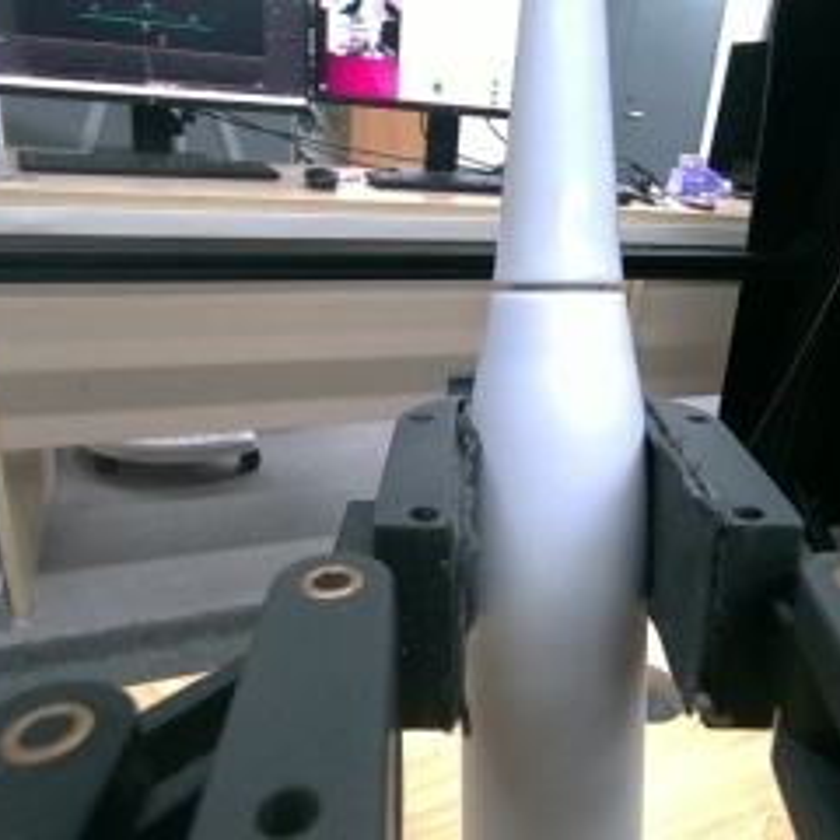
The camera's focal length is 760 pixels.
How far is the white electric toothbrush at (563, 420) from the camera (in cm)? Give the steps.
Actual span ≈ 2.1 cm
Edges: (473, 418), (641, 423)
Span in pixels = √((641 - 473)² + (423 - 418)²) = 168 px
Distance = focal length · actual span / span in pixels = 760 · 2.1 / 168 = 9.5 cm
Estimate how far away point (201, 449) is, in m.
1.742
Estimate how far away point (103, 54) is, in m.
1.376
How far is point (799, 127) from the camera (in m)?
1.226
